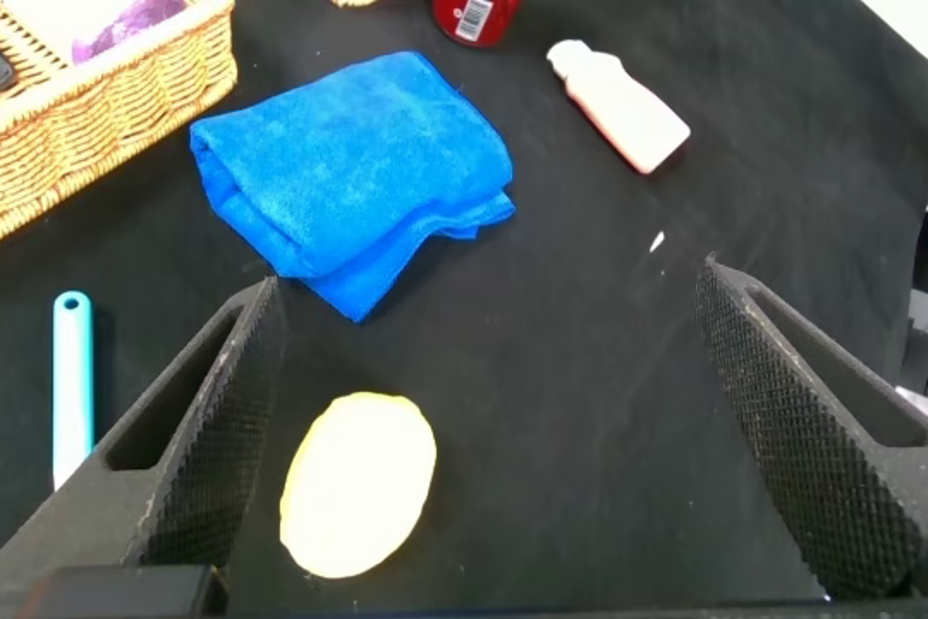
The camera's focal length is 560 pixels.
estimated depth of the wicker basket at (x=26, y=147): 24.3 cm
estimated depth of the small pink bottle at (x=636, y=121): 39.2 cm
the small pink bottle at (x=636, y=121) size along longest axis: 11.4 cm
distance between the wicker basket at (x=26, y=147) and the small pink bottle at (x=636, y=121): 35.9 cm
